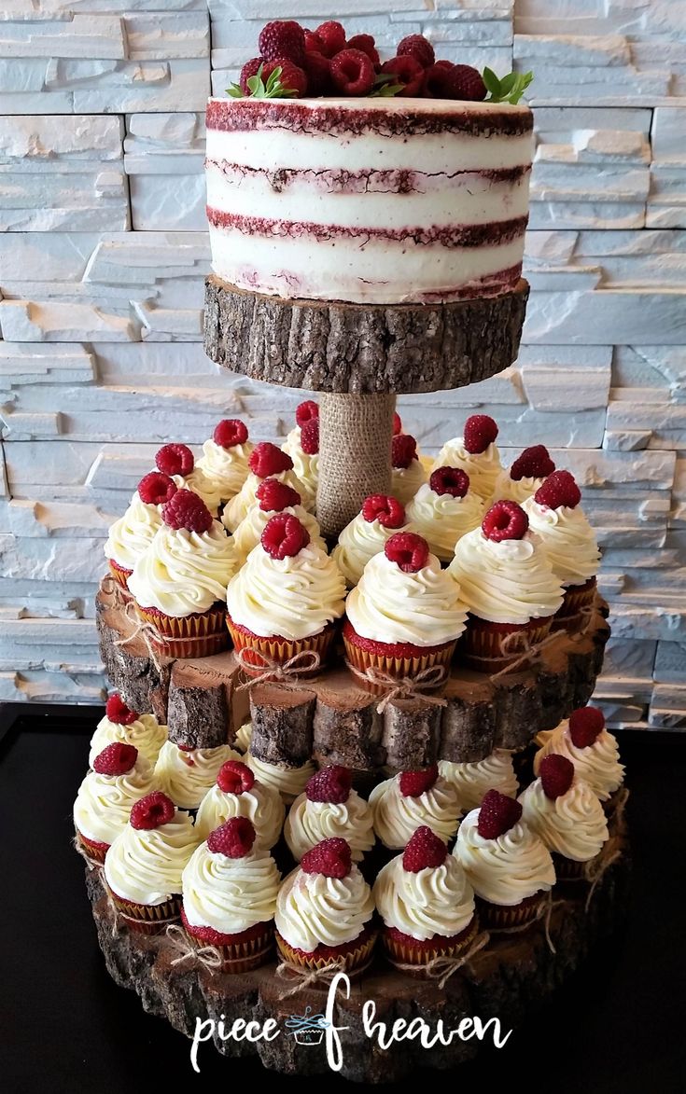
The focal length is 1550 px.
distance camera to the spot at 273,236 ... 85.9 cm
3D dist the wooden log slice base at 393,990 to the cupcake at 504,588 ... 26.5 cm
dist the twine bow at 404,684 to the tiered dessert stand at 350,709 ... 3.5 cm
nearer to lens (the tiered dessert stand at 350,709 / the spot at 133,781) ... The tiered dessert stand at 350,709
distance between the swirled frosting on cupcake at 406,604 and the cake stand column at 353,454 ... 13.4 cm
estimated 3D distance, the spot at 273,236 to the spot at 133,781 ... 40.9 cm
spatial distance the spot at 684,29 to the spot at 34,285 ... 56.7 cm
